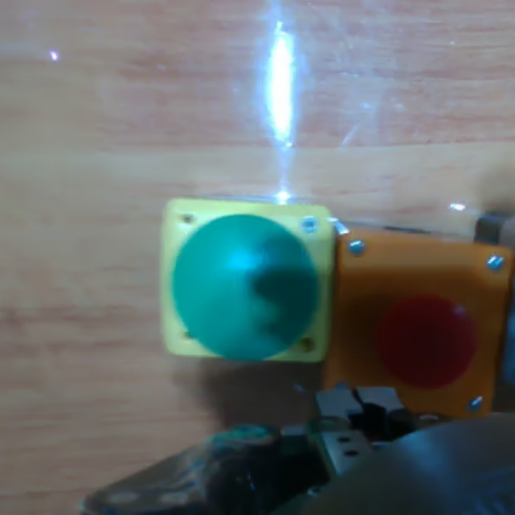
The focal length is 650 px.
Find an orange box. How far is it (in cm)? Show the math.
Pixel: (422, 285)
Opposite edges: (334, 311), (503, 336)
Apparent size = √((503 − 334)² + (336 − 311)²) = 171 px
Actual size ≈ 7.3 cm
Depth = focal length × actual size / apparent size = 650 × 7.3 / 171 = 27.7 cm
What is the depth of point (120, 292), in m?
0.36
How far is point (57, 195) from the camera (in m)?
0.35
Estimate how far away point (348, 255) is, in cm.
28.2
